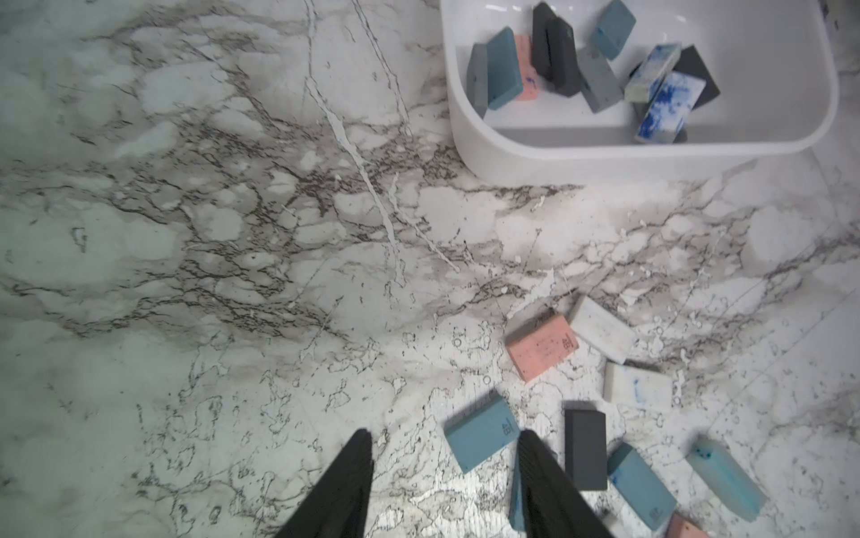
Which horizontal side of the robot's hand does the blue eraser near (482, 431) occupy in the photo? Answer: Right
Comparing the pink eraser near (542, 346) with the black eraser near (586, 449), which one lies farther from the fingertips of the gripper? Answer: The black eraser
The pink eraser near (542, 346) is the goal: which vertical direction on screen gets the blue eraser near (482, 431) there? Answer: Up
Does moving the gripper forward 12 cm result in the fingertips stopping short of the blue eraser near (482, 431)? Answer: Nope
